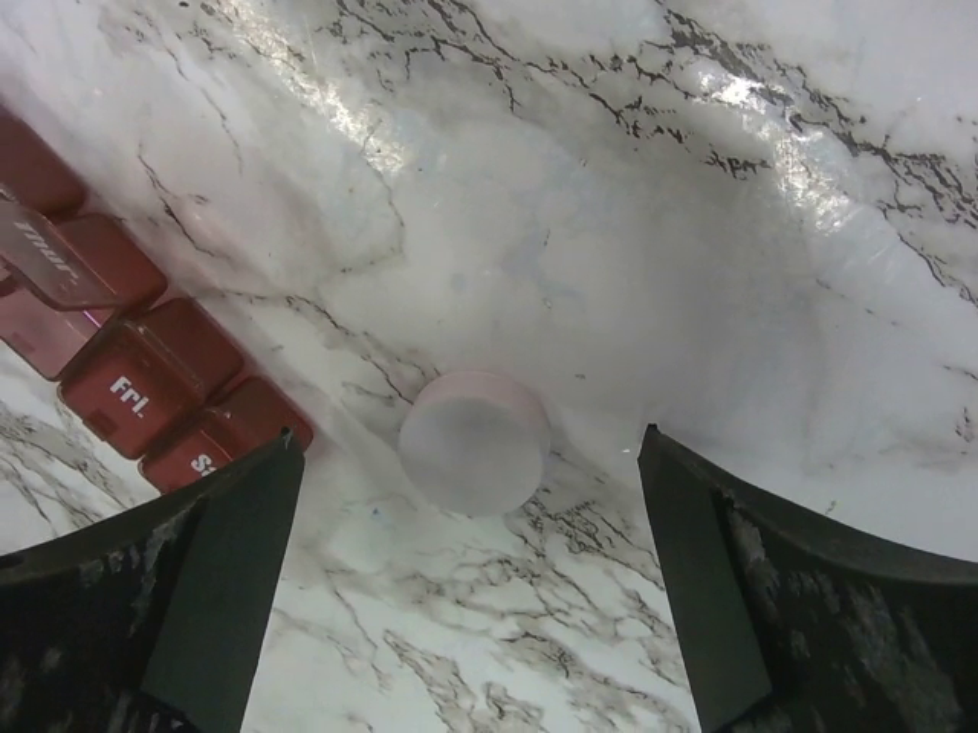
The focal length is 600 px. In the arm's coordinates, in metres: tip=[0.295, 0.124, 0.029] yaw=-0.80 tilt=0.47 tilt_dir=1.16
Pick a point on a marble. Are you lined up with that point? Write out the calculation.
Marble: pixel (691, 217)
Where the gripper would land: (472, 439)
Gap right in the image ≈ 0.047 m
Gap up in the image ≈ 0.056 m
Image right, in the arm's axes = (cos(yaw), sin(yaw)) = (cos(-0.80), sin(-0.80)) = (0.697, -0.717)
Image up, in the arm's axes = (-sin(yaw), cos(yaw)) = (0.717, 0.697)
Move = gap right × image right + gap up × image up = 0.047 × (0.697, -0.717) + 0.056 × (0.717, 0.697) = (0.073, 0.005) m
Goal = tip + move = (0.295, 0.124) + (0.073, 0.005) = (0.368, 0.129) m
Distance to move = √(0.073² + 0.005²) = 0.073 m
Lined up (within 0.02 m)? 0.073 ≥ 0.02, so no
